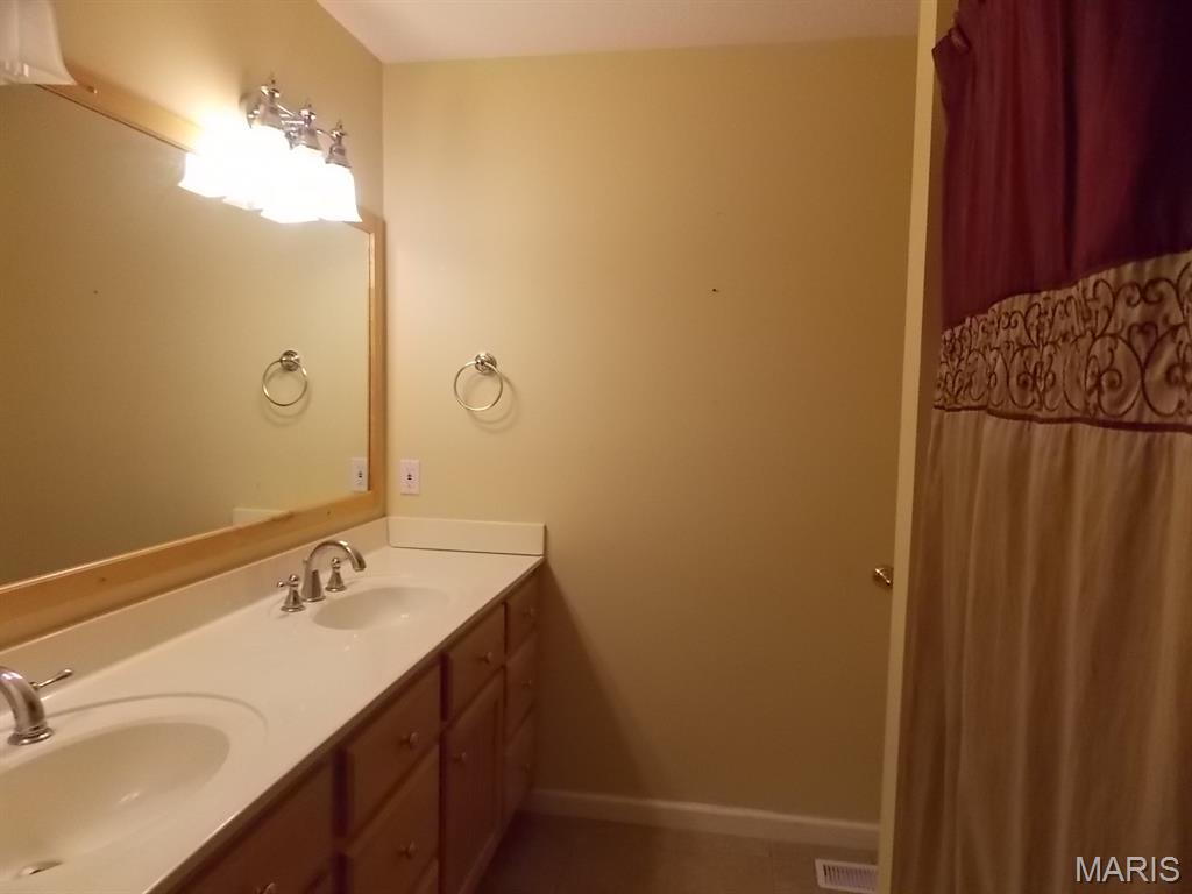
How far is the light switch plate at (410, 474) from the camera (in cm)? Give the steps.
Edges: (409, 458), (409, 495)
True size ≈ 12.1 cm
Apparent size = 495 − 458 = 37 px
Focal length ≈ 790 px
Distance = focal length × true size ÷ apparent size = 790 × 12.1 ÷ 37 = 258.4 cm
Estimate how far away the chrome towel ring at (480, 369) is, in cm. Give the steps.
Edges: (480, 352), (479, 413)
True size ≈ 19.7 cm
Apparent size = √((480 − 479)² + (413 − 352)²) = 61 px
Distance = focal length × true size ÷ apparent size = 790 × 19.7 ÷ 61 = 255.1 cm
